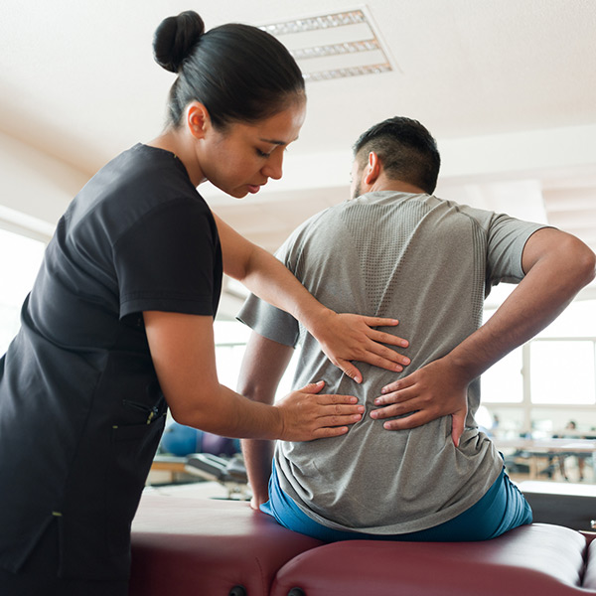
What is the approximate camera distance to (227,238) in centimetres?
139

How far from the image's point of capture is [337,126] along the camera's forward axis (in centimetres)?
539

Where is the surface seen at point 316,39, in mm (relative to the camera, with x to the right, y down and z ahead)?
(114, -1606, 4148)

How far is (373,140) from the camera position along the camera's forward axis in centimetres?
164

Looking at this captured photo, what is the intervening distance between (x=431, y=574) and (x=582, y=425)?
1210 cm

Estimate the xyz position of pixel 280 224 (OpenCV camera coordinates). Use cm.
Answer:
(-22, -91, 830)

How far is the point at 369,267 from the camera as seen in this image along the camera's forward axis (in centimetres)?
134

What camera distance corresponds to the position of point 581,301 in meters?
12.5

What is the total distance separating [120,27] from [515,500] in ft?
12.2

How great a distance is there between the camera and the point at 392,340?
4.14 ft

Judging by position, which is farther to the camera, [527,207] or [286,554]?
[527,207]

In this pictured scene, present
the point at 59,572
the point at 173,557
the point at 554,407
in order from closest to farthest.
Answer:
the point at 59,572 < the point at 173,557 < the point at 554,407

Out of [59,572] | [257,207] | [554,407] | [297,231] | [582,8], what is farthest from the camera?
[554,407]

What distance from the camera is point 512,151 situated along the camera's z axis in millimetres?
5414

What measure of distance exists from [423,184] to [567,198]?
6.42 meters

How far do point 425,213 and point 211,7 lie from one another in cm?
297

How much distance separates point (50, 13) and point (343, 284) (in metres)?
3.40

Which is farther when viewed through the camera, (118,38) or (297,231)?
(118,38)

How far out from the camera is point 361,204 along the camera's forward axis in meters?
1.43

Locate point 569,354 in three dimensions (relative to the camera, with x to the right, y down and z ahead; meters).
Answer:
(5.11, 1.06, 12.58)

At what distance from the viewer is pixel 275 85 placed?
1.06 metres

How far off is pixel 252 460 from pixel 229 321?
404 inches
